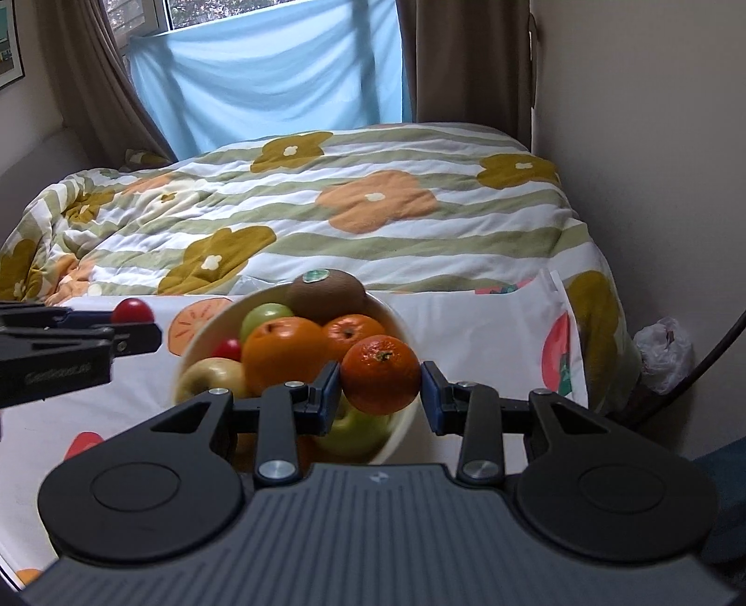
Operator: Should the photographer's focus distance for the kiwi be set nearer or farther compared with that for the tangerine near (379,371)?
Robot: farther
Operator: Judging sizes from this photo as if everything were the same distance away, would you overestimate or underestimate the size of the kiwi relative to the tangerine near (379,371)?
Robot: underestimate
